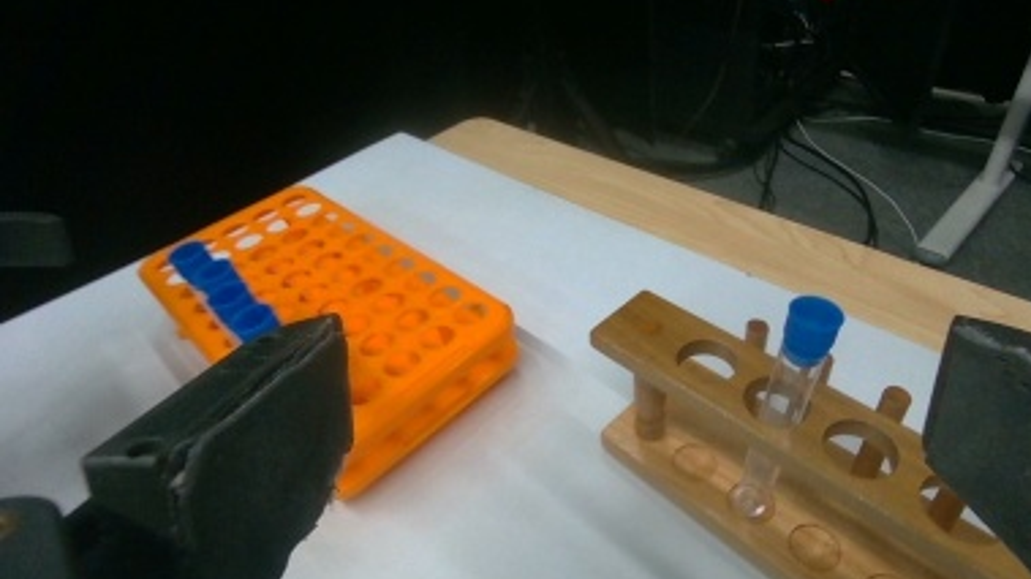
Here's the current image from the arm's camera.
> Checking: how far is the wooden rack at (866, 542) from my camera right now?
Close to 23.5 cm.
> How wide is the blue cap at (814, 319), so I know how far to open the claw?
About 1.4 cm across.
> Of the two, the orange rack at (314, 256) and the blue cap at (814, 319), which is closest to the camera?
The blue cap is closest.
> how long is the blue cap at (814, 319)
Probably 2.1 cm.
> How distant is the orange rack at (314, 256) from the blue cap at (814, 319)?
That's roughly 30.4 cm.
